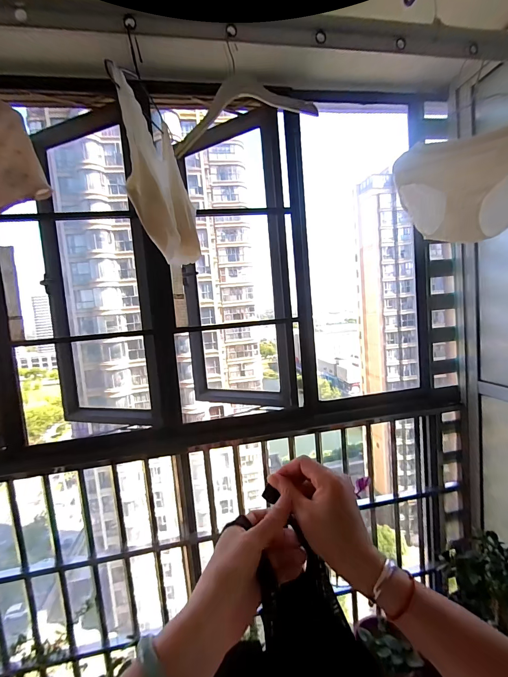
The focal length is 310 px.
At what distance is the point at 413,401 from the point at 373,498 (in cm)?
41.2

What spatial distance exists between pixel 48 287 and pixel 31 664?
1.304 meters

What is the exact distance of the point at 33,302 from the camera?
1153mm

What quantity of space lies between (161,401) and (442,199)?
3.436 ft

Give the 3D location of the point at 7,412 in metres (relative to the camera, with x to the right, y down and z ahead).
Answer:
(-0.799, 0.240, 1.019)

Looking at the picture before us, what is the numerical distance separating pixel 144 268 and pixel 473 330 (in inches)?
48.72

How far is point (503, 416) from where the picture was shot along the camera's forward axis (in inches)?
44.17

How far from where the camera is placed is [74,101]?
1.060 meters

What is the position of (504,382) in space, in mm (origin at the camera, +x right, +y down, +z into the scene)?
(885, 156, 1107)

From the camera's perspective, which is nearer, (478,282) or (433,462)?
(478,282)

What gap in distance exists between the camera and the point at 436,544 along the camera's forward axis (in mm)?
1314

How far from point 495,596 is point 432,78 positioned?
179.6 cm

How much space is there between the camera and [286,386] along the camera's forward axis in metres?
1.222

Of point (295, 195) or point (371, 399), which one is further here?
point (371, 399)

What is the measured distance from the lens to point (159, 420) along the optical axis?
44.86 inches

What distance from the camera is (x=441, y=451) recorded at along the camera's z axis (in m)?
1.281

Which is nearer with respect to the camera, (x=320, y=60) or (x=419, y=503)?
(x=320, y=60)

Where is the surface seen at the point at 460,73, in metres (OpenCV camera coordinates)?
(0.718, -0.925, 1.093)

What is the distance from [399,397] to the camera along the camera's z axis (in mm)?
1252

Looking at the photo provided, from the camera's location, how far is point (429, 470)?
50.49 inches

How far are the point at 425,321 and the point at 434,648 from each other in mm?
1129
